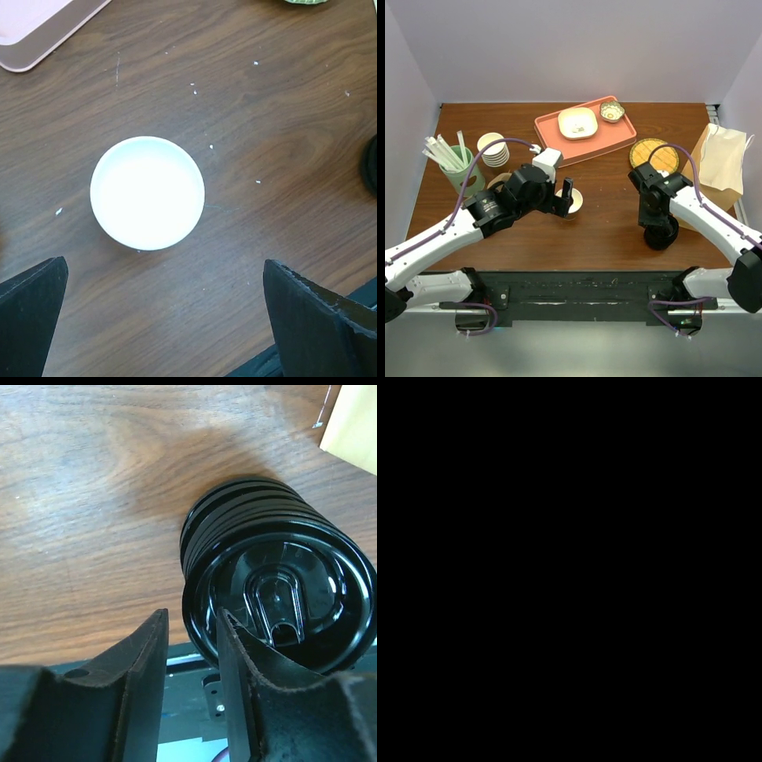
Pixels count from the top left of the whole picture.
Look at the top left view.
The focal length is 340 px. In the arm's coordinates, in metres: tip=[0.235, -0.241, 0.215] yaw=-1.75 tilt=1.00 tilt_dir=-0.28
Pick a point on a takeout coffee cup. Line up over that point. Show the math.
Takeout coffee cup: at (147, 192)
Spot straight below the gripper: (140, 264)
Error right in the image ≈ 0.000 m
Error up in the image ≈ 0.055 m
Image right, in the arm's axes = (cos(yaw), sin(yaw)) = (cos(-1.75), sin(-1.75)) = (-0.178, -0.984)
Image up, in the arm's axes = (-sin(yaw), cos(yaw)) = (0.984, -0.178)
Move = error right × image right + error up × image up = 0.000 × (-0.178, -0.984) + 0.055 × (0.984, -0.178) = (0.054, -0.010) m
New position = tip + move = (0.235, -0.241) + (0.054, -0.010) = (0.289, -0.251) m
Length of the move = √(0.054² + (-0.010)²) = 0.055 m
Lined up already (within 0.02 m)? 0.055 ≥ 0.02, so no
